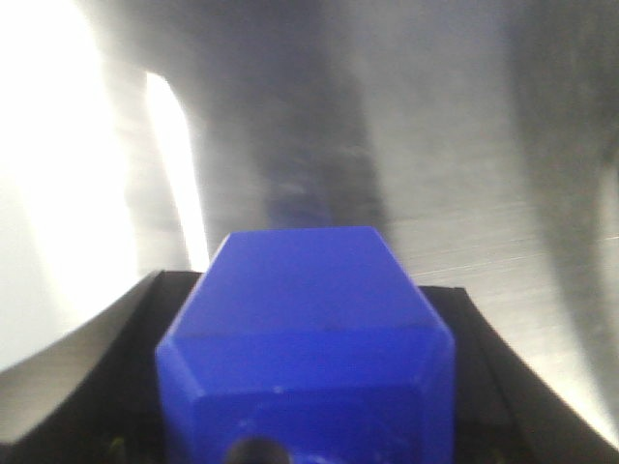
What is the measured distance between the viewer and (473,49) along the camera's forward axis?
0.240m

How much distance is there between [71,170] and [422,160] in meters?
0.174

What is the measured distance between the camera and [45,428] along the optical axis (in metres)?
0.060

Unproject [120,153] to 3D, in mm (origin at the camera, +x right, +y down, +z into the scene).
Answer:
(-87, -28, 237)

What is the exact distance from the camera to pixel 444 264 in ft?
0.781

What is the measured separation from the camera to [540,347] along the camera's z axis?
0.238m

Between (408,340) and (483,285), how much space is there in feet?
0.610

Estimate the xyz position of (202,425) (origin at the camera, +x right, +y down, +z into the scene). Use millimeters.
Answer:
(-13, 30, 66)

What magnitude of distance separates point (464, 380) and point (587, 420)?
0.697ft

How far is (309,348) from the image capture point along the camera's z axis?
0.070m

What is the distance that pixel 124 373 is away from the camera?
0.082 m

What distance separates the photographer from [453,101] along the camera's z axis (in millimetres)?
239

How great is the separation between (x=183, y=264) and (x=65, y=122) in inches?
3.58

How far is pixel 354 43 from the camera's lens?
0.787 feet

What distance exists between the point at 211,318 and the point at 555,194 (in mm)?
217

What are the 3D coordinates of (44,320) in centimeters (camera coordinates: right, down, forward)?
(-12.0, 5.3, 23.0)

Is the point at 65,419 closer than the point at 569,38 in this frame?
Yes

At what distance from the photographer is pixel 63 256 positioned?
0.235m

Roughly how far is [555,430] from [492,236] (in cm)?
18.3

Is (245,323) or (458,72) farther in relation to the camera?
(458,72)

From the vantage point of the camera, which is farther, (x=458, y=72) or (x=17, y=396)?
(x=458, y=72)
